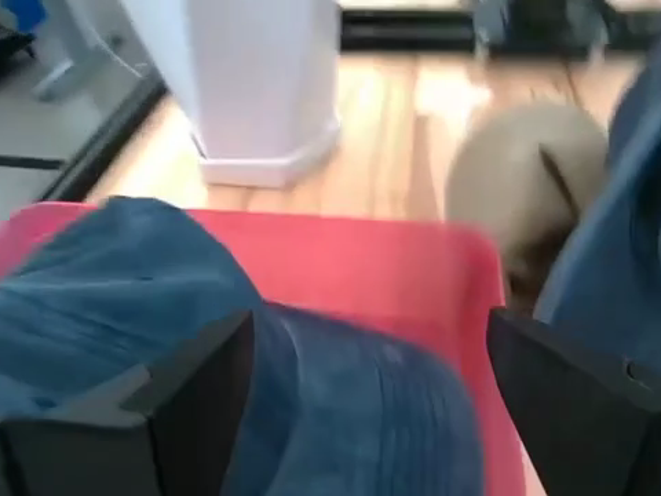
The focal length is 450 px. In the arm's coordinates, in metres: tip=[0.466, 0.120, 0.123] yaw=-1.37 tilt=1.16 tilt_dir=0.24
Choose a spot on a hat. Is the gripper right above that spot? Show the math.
Hat: pixel (358, 426)
Spot straight below the gripper: (377, 448)
Offset right in the picture ~ -0.006 m
Offset up in the picture ~ 0.006 m
Picture right, in the arm's axes = (cos(yaw), sin(yaw)) = (cos(-1.37), sin(-1.37)) = (0.199, -0.980)
Picture up, in the arm's axes = (-sin(yaw), cos(yaw)) = (0.980, 0.199)
Move = offset right * picture right + offset up * picture up = -0.006 * (0.199, -0.980) + 0.006 * (0.980, 0.199) = (0.005, 0.007) m
Goal = tip + move = (0.466, 0.120) + (0.005, 0.007) = (0.471, 0.127) m
Distance to move = sqrt(0.005**2 + 0.007**2) = 0.009 m
Lined up (within 0.02 m)? 0.009 < 0.02, so yes
